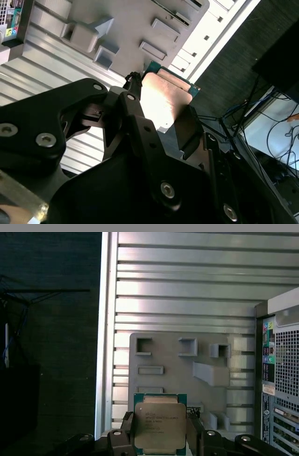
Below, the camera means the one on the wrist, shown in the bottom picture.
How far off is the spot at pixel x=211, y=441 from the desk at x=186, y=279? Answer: About 384 mm
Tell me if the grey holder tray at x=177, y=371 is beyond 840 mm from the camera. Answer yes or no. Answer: No
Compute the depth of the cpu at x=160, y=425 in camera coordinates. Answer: About 153 mm
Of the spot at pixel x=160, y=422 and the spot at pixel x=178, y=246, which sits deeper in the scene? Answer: The spot at pixel x=178, y=246
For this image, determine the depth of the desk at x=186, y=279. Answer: About 422 mm
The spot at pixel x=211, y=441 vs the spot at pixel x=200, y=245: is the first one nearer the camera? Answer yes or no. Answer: Yes
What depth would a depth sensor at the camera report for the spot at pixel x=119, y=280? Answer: About 426 mm
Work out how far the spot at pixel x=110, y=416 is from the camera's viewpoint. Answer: About 414 mm
